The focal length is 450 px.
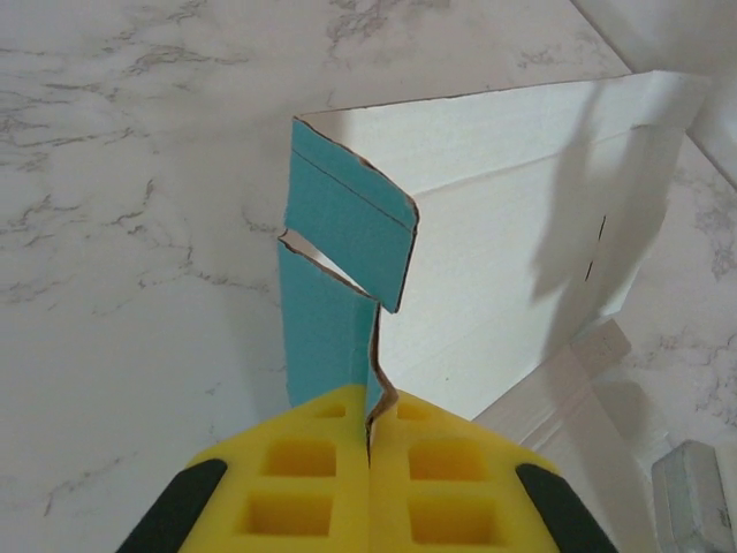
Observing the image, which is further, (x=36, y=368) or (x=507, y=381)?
(x=507, y=381)

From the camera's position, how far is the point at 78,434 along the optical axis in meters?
0.152

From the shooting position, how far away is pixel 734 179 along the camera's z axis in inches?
21.66

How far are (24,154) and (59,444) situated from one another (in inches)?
4.54

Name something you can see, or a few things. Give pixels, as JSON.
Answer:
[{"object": "paper box", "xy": [518, 230]}]

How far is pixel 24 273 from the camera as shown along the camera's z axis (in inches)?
6.44

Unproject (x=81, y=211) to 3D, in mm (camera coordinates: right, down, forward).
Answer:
(-116, -26, 181)

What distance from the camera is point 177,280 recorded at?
0.188 meters

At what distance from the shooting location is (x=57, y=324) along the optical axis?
0.162 m

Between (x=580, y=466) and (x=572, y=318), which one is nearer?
(x=580, y=466)

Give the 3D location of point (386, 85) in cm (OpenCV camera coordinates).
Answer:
(1.3, -12.7, 30.2)

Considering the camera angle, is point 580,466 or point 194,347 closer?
point 194,347

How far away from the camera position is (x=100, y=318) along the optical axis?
0.554 ft

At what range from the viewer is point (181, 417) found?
168 millimetres

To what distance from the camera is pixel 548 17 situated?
47.3 cm

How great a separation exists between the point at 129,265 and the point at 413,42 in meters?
0.268

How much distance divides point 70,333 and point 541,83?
0.410 metres

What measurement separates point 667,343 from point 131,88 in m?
0.380
